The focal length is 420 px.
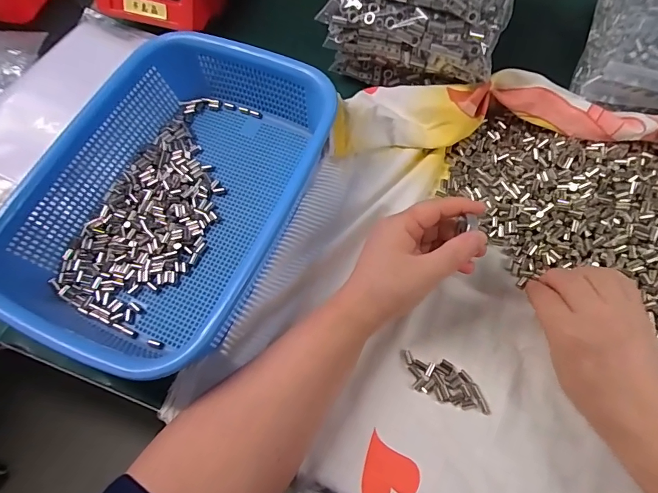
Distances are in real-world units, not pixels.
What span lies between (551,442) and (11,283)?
17.07 inches

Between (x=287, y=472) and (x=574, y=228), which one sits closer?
(x=287, y=472)

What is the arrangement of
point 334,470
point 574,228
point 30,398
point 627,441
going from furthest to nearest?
1. point 30,398
2. point 574,228
3. point 334,470
4. point 627,441

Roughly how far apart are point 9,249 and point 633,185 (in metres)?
0.51

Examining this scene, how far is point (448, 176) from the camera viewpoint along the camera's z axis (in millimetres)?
399

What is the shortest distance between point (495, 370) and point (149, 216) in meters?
0.33

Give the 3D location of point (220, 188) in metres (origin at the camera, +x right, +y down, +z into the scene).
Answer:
(-0.103, -0.056, 0.405)

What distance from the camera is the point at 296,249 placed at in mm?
372

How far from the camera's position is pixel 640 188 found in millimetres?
339

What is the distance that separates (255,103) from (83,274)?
0.23 metres

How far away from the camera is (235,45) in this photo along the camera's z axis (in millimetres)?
380

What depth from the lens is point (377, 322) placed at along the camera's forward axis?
30.6 cm

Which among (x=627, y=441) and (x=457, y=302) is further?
(x=457, y=302)

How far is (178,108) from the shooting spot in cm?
44.6

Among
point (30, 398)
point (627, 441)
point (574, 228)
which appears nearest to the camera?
point (627, 441)

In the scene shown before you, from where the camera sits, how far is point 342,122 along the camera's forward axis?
388 mm

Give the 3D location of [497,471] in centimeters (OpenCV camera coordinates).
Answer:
(12.4, 16.5, 30.3)

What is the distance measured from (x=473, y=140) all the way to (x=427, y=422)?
10.33 inches

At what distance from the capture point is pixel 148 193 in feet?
1.32

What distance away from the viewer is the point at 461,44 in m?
0.34

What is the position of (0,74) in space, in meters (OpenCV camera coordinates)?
(-0.367, -0.193, 0.484)

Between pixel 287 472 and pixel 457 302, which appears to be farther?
pixel 457 302

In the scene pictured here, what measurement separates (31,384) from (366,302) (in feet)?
4.37
